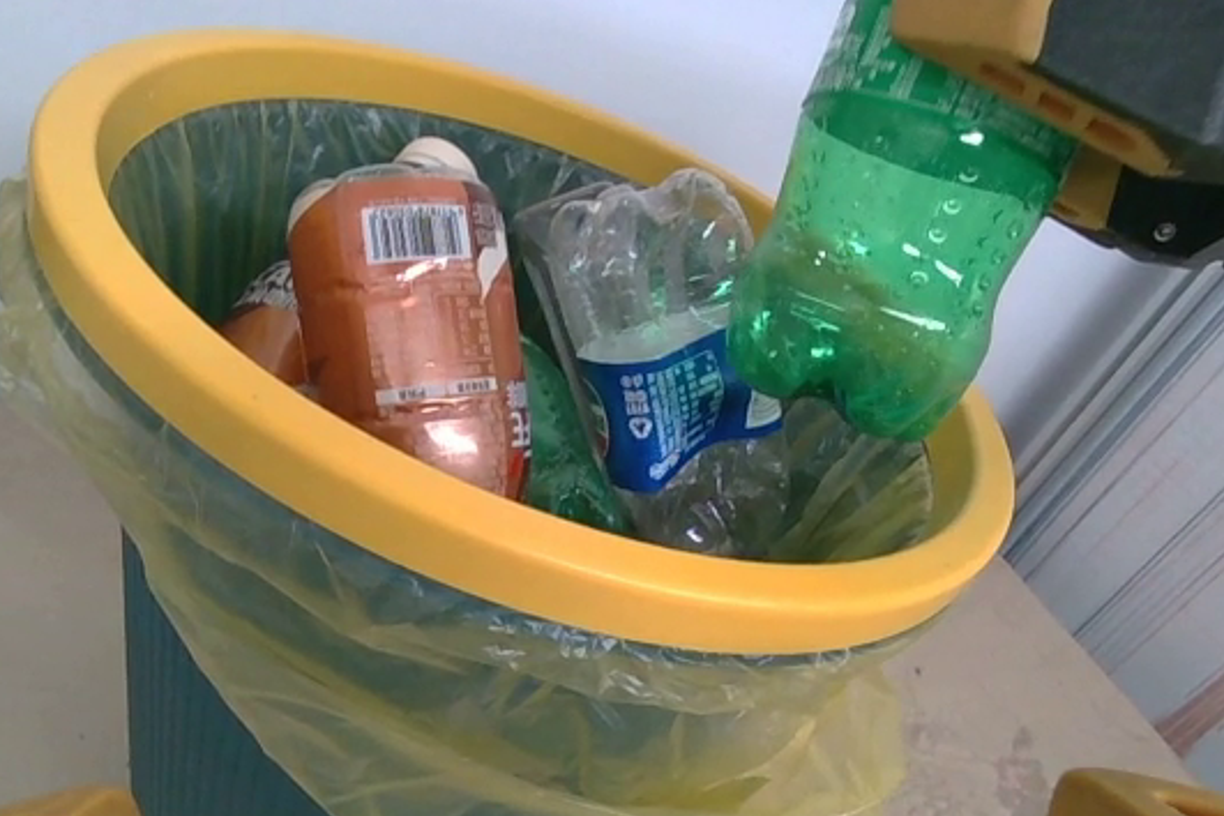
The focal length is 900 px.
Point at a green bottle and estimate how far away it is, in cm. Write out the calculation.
Location: (888, 245)
Endpoints: (793, 147), (1027, 244)
Size in pixels = sqrt((1027 - 793)^2 + (244 - 147)^2) = 253 px
Physical size: about 5.8 cm
Depth = focal length * physical size / size in pixels = 900 * 5.8 / 253 = 20.6 cm
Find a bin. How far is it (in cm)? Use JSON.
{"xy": [545, 577], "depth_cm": 15.1}
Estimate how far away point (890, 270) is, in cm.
20.6
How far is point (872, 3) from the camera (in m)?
0.192
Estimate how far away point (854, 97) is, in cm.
19.5
